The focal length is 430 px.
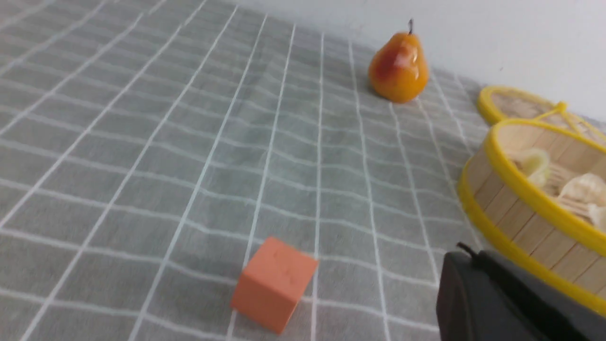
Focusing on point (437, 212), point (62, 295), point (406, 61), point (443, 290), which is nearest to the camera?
point (443, 290)

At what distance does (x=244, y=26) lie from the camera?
2.168 feet

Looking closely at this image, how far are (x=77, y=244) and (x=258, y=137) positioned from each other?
20.1 cm

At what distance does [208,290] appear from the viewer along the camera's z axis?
0.885ft

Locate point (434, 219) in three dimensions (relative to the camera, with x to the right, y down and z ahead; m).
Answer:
(0.121, 0.041, 0.405)

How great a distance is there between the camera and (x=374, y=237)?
35.9 centimetres

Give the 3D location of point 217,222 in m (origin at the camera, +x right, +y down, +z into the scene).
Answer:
(-0.066, 0.035, 0.319)

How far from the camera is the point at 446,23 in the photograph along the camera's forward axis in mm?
683

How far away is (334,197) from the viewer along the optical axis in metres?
0.386

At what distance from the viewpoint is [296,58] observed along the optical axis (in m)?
0.617

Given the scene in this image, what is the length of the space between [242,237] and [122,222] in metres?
0.082

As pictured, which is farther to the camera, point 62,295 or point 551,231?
point 551,231

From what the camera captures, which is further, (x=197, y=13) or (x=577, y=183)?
(x=197, y=13)

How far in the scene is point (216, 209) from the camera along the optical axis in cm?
33.0

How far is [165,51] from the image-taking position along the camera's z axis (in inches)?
20.46

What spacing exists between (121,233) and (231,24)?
455 mm

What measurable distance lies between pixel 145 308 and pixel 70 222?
0.275 ft

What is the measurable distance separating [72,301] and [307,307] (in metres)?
0.139

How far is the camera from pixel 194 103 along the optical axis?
0.446 metres

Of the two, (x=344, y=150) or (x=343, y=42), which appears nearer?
(x=344, y=150)

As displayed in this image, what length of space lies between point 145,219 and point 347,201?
0.173 meters

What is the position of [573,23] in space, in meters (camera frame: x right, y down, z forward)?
(0.423, -0.242, 0.680)

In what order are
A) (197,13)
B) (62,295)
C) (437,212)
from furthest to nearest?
(197,13), (437,212), (62,295)
